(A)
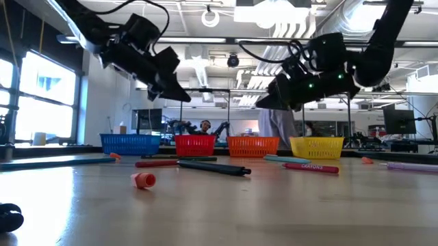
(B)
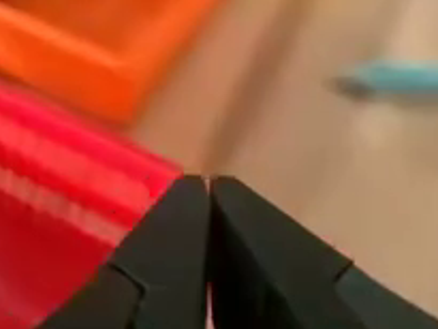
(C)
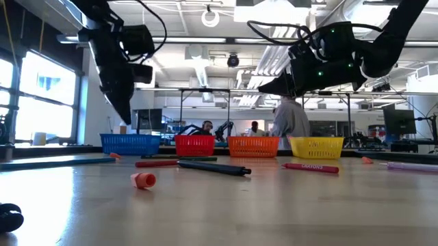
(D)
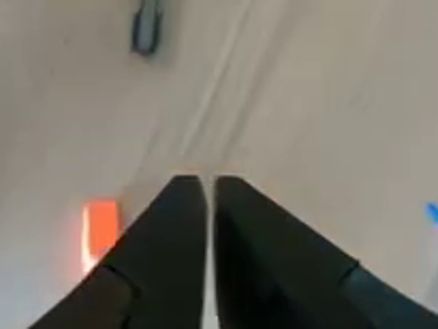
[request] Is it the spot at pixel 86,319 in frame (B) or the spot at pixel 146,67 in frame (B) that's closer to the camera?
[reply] spot at pixel 86,319 in frame (B)
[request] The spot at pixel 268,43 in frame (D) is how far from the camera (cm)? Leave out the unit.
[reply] 18.2
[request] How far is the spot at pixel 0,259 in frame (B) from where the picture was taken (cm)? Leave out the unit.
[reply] 25.0
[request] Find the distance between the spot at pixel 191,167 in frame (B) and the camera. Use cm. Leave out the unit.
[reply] 29.0
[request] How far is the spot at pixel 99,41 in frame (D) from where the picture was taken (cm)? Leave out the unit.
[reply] 17.5
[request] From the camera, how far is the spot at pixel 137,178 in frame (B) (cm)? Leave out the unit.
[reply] 22.5
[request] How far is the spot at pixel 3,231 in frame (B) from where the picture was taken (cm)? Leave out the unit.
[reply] 25.6
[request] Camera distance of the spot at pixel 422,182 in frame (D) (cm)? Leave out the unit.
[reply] 19.3
